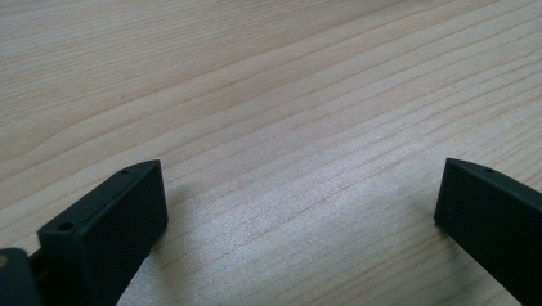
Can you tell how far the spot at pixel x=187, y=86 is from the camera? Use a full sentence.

The depth at the spot at pixel x=187, y=86 is 6.5 in.

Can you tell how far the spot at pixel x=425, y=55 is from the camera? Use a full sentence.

The depth at the spot at pixel x=425, y=55 is 6.8 in.

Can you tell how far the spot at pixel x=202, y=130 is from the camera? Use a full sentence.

The depth at the spot at pixel x=202, y=130 is 5.9 in.

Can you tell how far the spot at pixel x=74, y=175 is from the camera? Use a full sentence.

The depth at the spot at pixel x=74, y=175 is 5.5 in.

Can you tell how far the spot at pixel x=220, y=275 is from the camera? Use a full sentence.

The depth at the spot at pixel x=220, y=275 is 4.6 in.

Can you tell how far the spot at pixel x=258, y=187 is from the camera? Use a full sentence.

The depth at the spot at pixel x=258, y=187 is 5.3 in.

